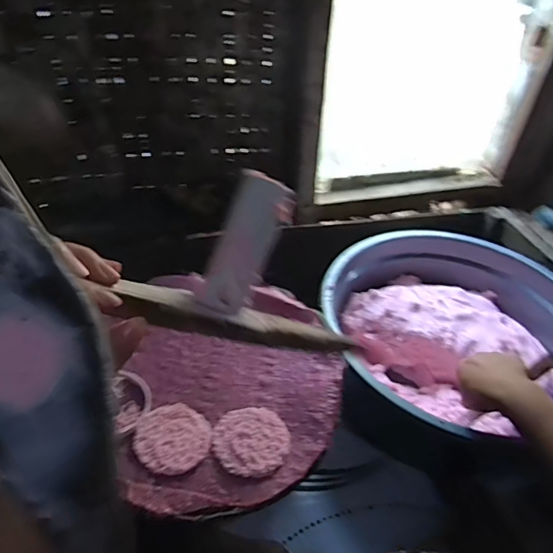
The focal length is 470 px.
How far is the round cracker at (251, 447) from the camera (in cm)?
50.3
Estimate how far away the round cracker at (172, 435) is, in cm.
50.5
